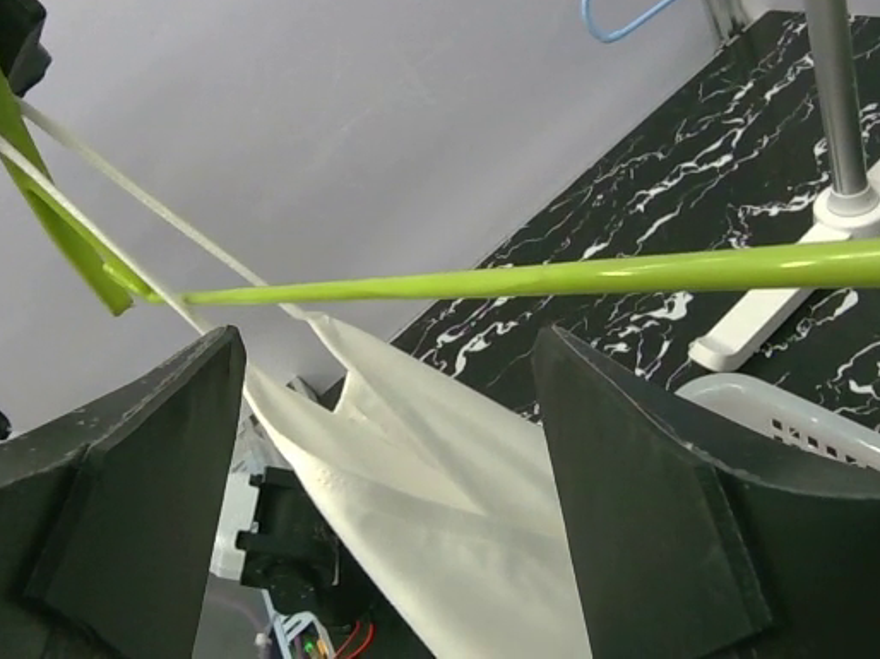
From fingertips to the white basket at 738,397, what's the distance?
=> ~337 mm
